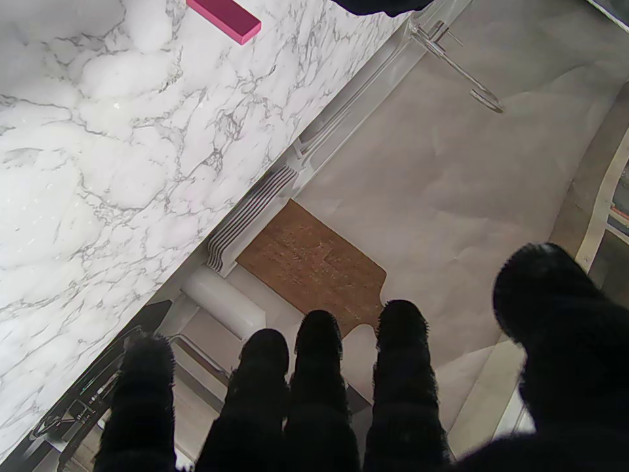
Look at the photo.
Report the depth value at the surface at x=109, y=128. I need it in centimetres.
23.6 centimetres
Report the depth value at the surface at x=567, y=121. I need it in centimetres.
86.5 centimetres
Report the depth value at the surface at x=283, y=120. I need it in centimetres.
56.0 centimetres
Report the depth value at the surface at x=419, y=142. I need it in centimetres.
78.8 centimetres
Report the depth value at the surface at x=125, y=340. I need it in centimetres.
58.5 centimetres
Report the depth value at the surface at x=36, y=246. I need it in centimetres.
24.9 centimetres
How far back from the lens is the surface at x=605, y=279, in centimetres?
74.0 centimetres
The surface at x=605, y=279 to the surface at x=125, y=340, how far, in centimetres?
93.6 centimetres
